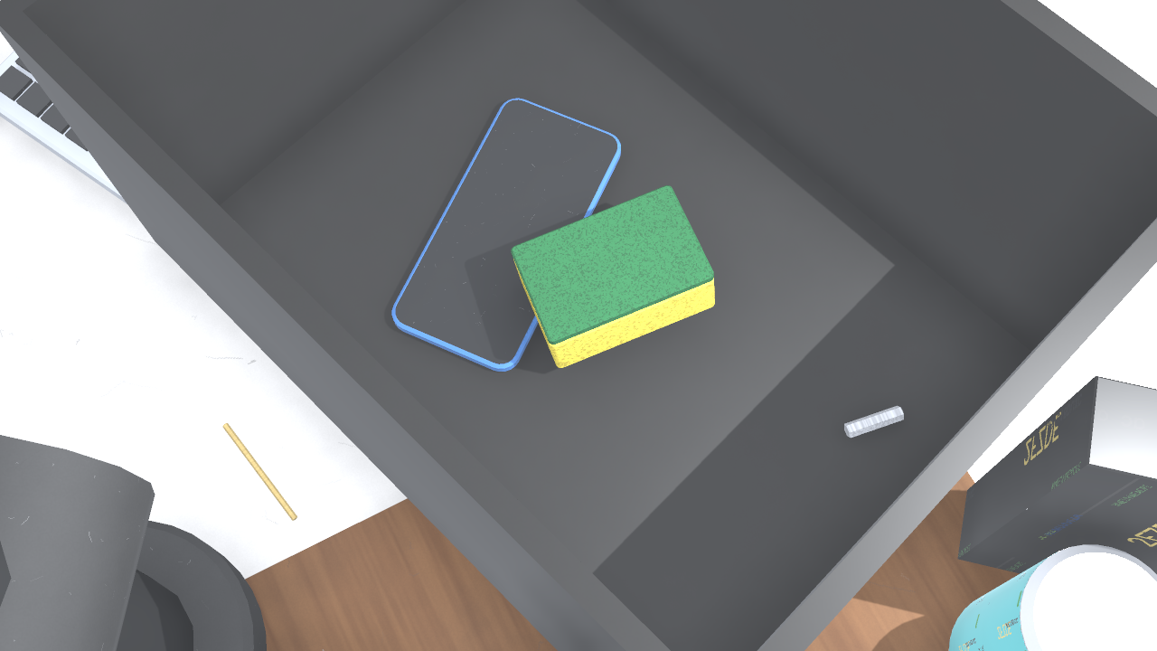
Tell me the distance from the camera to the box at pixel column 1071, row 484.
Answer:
51.5 cm.
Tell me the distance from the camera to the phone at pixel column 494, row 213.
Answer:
72.2 cm.
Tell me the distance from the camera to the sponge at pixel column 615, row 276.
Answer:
66.0 cm.
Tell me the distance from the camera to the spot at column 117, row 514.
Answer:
47.9 cm.
